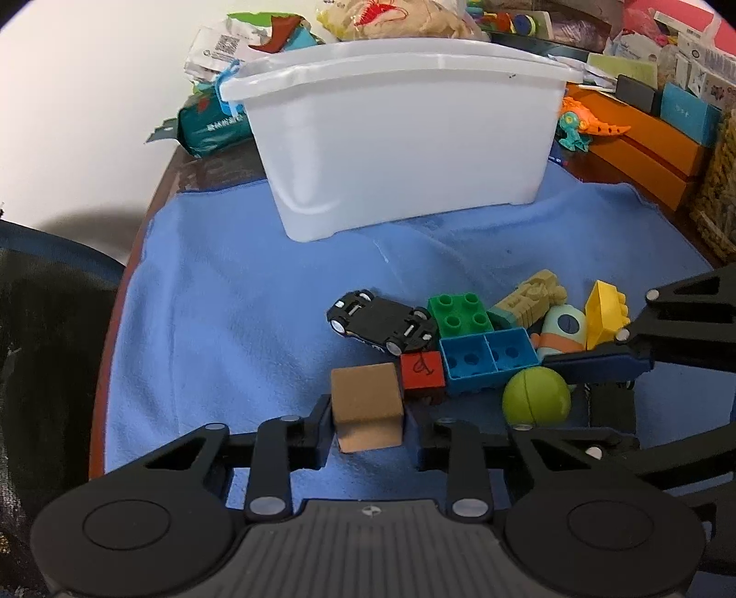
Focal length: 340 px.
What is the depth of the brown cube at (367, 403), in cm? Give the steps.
True size ~ 3.6 cm
Endpoints: (363, 366), (372, 449)
Size in the image = sqrt((372 - 363)**2 + (449 - 366)**2) = 83 px
Depth = focal length * true size / size in the image = 340 * 3.6 / 83 = 14.7 cm
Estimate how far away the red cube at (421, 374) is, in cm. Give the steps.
True size ~ 2.3 cm
Endpoints: (420, 352), (424, 400)
Size in the image = sqrt((424 - 420)**2 + (400 - 352)**2) = 48 px
Depth = focal length * true size / size in the image = 340 * 2.3 / 48 = 16.3 cm
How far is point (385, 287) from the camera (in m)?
0.22
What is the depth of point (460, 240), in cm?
24.7
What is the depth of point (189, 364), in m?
0.19
